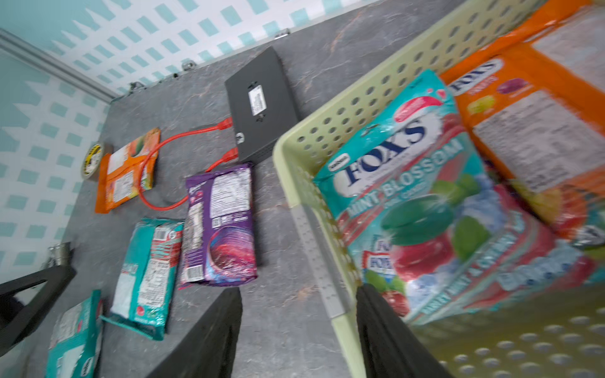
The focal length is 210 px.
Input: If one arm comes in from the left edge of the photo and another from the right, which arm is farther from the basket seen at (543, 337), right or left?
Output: left
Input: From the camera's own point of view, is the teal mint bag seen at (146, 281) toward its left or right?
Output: left
